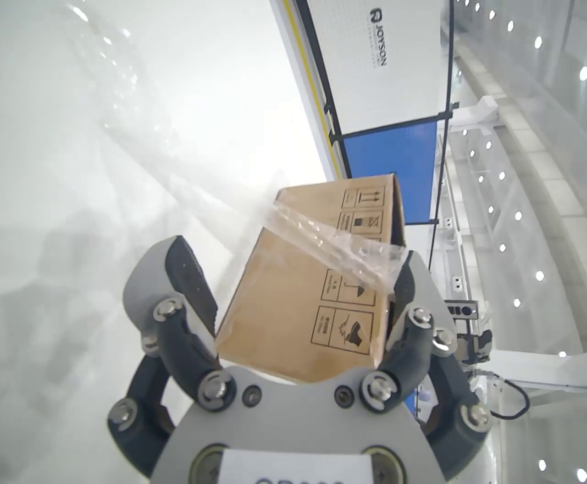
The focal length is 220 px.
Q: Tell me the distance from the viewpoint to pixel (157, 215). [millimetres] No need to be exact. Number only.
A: 174
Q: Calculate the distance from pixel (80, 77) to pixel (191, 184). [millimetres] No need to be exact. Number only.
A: 100
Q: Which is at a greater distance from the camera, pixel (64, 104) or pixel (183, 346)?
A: pixel (64, 104)
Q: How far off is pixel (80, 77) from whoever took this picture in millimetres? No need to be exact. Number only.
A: 125
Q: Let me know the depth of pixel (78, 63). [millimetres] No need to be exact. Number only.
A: 123
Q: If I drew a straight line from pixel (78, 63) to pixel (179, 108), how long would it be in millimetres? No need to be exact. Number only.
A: 75
